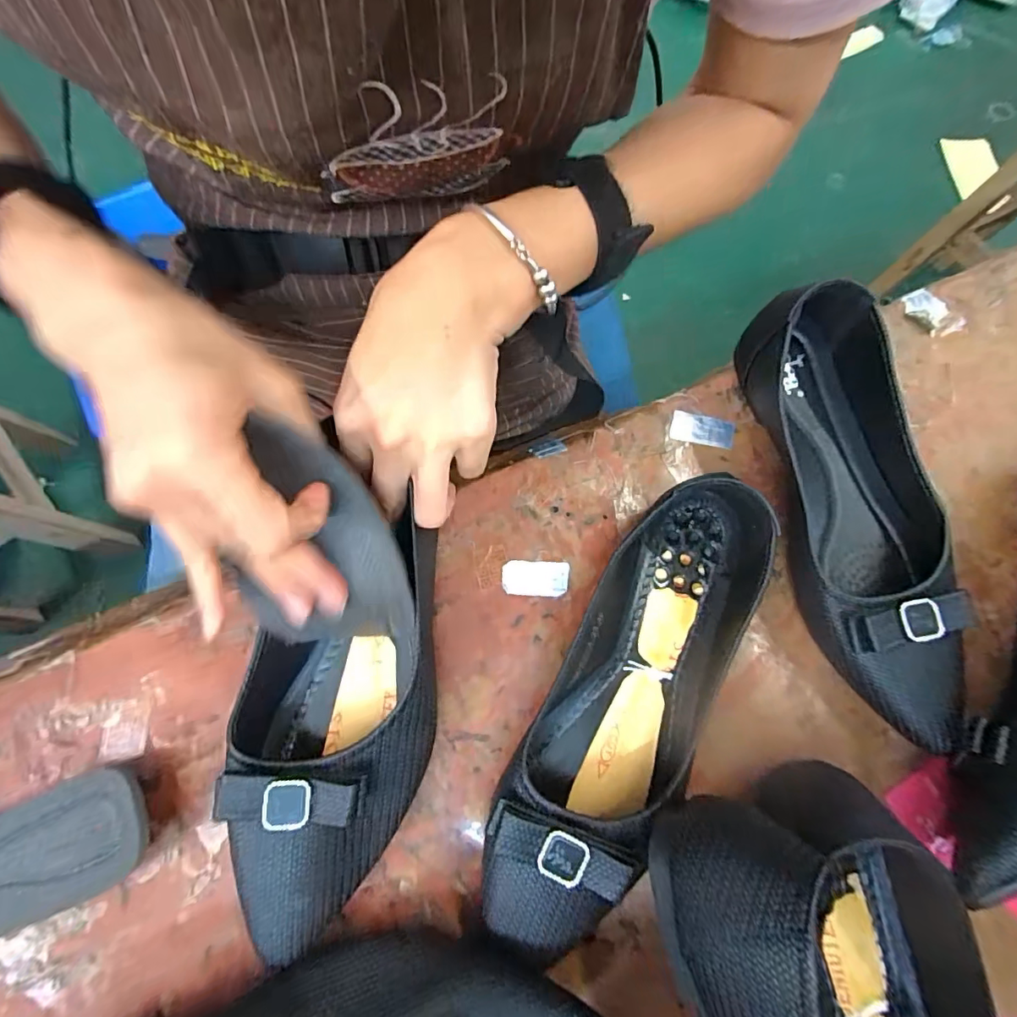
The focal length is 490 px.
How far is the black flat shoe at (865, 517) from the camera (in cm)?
27.4
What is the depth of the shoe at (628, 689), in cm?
25.8
